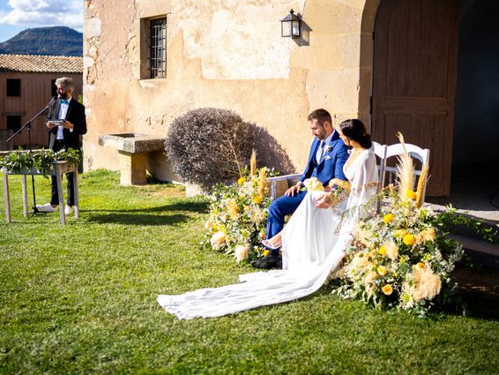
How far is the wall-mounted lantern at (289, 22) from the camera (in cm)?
709.8
